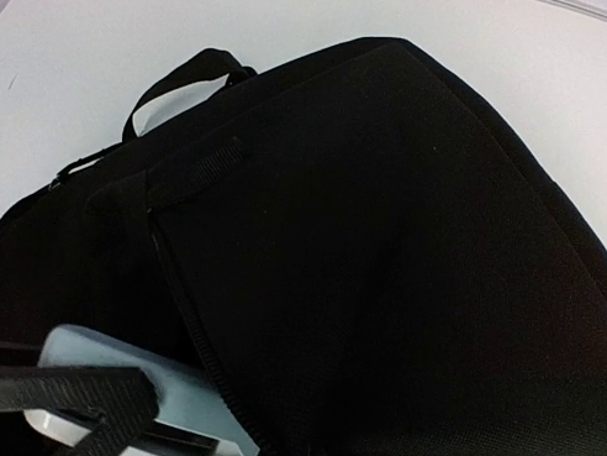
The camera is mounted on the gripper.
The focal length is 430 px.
Compute the depth of point (180, 104) in camera coordinates. (Unit: cm) Format: JSON
Answer:
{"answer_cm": 35.7}
Compute the depth of the carry handle at (180, 80) in camera coordinates. (Unit: cm) Format: JSON
Answer:
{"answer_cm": 29.4}
Compute the depth of point (173, 179) in camera coordinates. (Unit: cm) Format: JSON
Answer:
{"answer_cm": 17.0}
Compute the depth of point (352, 376) in camera coordinates. (Unit: cm) Format: JSON
Answer:
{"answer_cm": 12.4}
